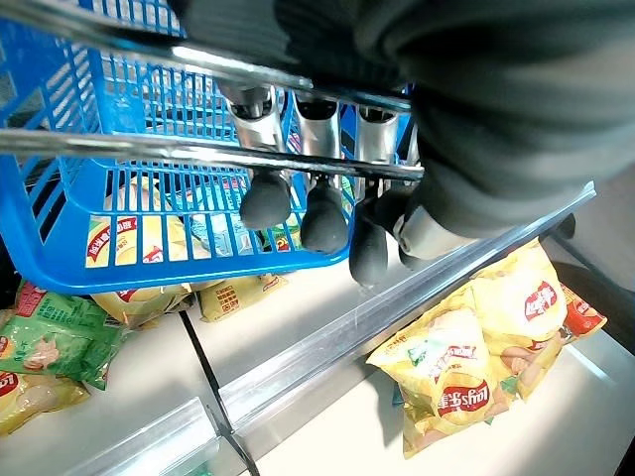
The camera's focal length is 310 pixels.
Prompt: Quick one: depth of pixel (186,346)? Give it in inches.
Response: 22.4

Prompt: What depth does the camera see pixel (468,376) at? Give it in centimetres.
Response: 42.6

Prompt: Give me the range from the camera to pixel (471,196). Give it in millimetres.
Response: 71

